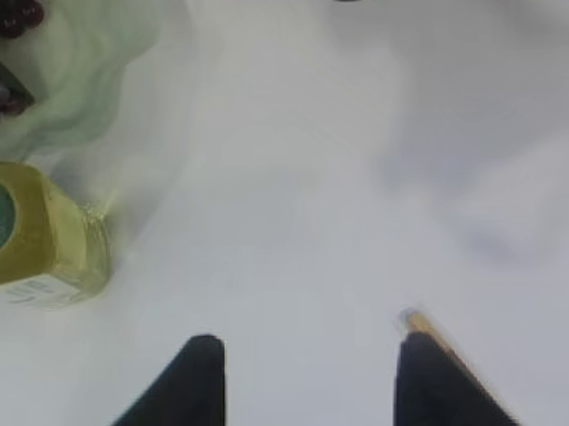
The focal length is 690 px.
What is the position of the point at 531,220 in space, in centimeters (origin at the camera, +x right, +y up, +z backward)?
(17.0, -0.5, -47.5)

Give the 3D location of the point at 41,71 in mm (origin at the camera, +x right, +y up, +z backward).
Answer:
(-168, 98, -485)

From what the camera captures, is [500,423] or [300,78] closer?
[500,423]

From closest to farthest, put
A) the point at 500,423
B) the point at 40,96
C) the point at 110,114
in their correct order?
the point at 500,423, the point at 110,114, the point at 40,96

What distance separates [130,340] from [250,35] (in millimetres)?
227

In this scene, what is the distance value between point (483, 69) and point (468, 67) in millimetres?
11

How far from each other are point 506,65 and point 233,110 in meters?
0.20

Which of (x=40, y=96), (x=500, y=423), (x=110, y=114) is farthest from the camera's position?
(x=40, y=96)

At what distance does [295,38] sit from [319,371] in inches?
9.20

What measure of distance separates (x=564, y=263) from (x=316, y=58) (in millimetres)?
222

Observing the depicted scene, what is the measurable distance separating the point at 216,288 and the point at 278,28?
191 millimetres

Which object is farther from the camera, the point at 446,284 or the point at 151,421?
the point at 446,284

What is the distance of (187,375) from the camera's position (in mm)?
101

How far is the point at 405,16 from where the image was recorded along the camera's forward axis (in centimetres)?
50.4

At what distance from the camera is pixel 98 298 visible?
0.46 m

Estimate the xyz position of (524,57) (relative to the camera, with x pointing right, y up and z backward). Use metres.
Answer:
(0.174, 0.113, -0.500)

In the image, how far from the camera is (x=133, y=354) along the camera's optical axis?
0.45 metres

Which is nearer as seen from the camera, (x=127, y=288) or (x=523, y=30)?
(x=127, y=288)

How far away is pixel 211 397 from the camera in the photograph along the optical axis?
0.10 metres

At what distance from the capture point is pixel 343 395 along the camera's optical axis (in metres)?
0.45

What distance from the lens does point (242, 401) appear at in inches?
17.61

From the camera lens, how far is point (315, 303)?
46.0cm

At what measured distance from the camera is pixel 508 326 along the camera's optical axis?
1.511 ft
